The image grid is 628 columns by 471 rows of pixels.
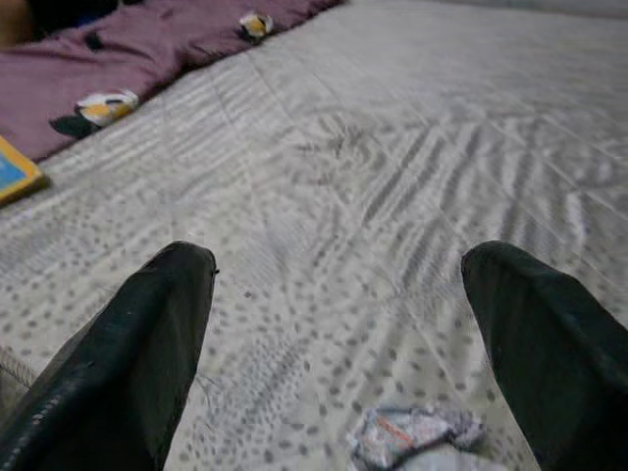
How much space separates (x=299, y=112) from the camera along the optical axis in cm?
65.9

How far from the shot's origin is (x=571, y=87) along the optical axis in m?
0.717

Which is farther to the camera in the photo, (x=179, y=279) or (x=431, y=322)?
(x=431, y=322)

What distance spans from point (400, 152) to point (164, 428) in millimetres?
529

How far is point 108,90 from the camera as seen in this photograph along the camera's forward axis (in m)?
0.687

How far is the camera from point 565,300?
0.069 m

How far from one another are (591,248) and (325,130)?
1.235ft

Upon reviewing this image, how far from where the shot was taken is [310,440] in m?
0.273

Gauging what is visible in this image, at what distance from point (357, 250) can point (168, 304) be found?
34.7 cm

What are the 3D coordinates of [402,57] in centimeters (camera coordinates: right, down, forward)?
(18.8, -37.1, 84.2)

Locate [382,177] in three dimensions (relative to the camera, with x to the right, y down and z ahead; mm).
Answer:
(88, -71, 512)

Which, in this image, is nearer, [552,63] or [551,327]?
[551,327]

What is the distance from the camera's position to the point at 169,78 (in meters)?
0.752

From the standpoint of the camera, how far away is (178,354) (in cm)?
7.7

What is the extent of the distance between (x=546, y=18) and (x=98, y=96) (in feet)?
3.573

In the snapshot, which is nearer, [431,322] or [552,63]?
[431,322]

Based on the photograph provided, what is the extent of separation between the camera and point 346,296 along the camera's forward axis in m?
0.365

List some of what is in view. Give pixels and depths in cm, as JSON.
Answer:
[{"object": "small crumpled paper wad", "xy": [412, 436], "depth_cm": 24.1}]
